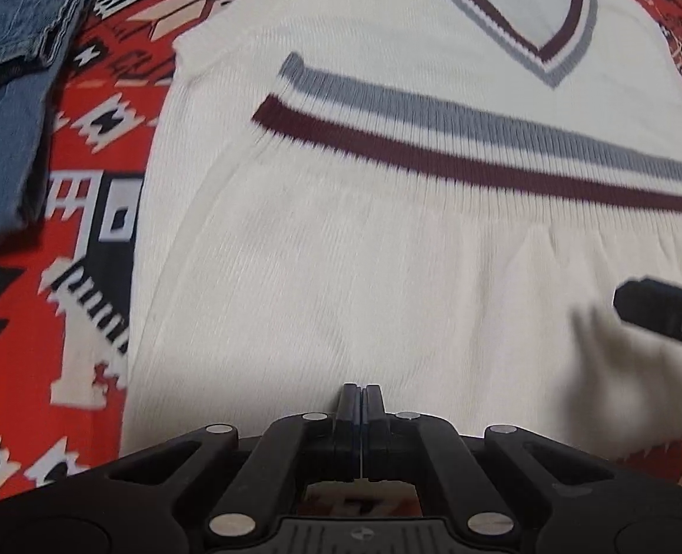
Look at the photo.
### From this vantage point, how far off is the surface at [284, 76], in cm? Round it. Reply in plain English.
From the viewpoint of this photo, the surface at [284, 76] is 19cm away.

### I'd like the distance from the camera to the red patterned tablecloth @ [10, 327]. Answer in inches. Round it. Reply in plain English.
The depth of the red patterned tablecloth @ [10, 327] is 6in.

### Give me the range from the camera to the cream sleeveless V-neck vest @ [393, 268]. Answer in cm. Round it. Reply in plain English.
Looking through the camera, the cream sleeveless V-neck vest @ [393, 268] is about 18cm away.

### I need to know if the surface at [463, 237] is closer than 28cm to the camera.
yes

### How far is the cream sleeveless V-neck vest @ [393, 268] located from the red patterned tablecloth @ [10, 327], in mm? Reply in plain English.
The estimated distance from the red patterned tablecloth @ [10, 327] to the cream sleeveless V-neck vest @ [393, 268] is 172mm.

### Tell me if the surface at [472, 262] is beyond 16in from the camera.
no

